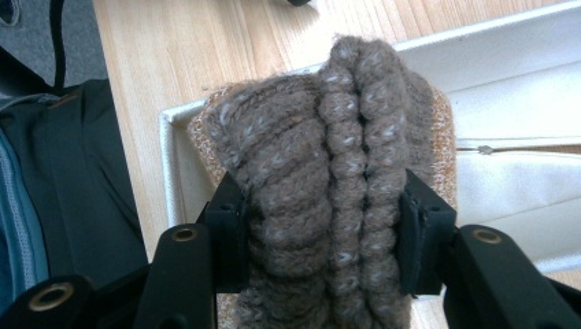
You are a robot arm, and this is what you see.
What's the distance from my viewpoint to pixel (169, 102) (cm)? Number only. 23.2
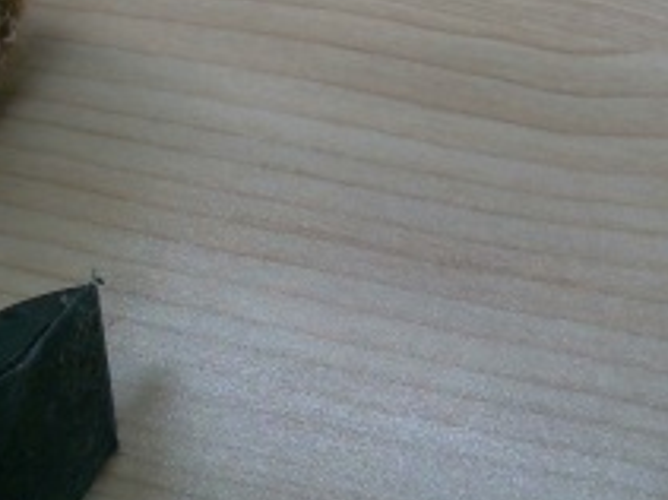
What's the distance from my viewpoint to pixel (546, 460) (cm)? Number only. 9.2
